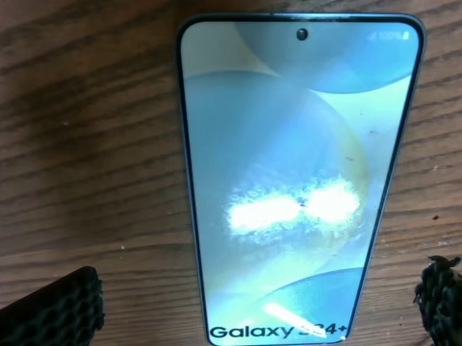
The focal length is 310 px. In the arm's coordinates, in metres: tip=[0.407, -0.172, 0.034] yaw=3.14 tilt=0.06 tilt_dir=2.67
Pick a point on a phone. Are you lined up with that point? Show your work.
Phone: at (295, 183)
Going straight down, the gripper lands at: (245, 220)
Gap right in the picture ≈ 0.018 m
Gap up in the picture ≈ 0.018 m
Picture right, in the arm's axes = (cos(yaw), sin(yaw)) = (cos(3.14), sin(3.14)) = (-1.000, 0.002)
Picture up, in the arm's axes = (-sin(yaw), cos(yaw)) = (-0.002, -1.000)
Move = gap right * picture right + gap up * picture up = 0.018 * (-1.000, 0.002) + 0.018 * (-0.002, -1.000) = (-0.018, -0.018) m
New position = tip + move = (0.407, -0.172) + (-0.018, -0.018) = (0.389, -0.190) m
Distance to move = sqrt((-0.018)^2 + (-0.018)^2) = 0.025 m
Lined up (within 0.02 m)? 0.025 >= 0.02, so no
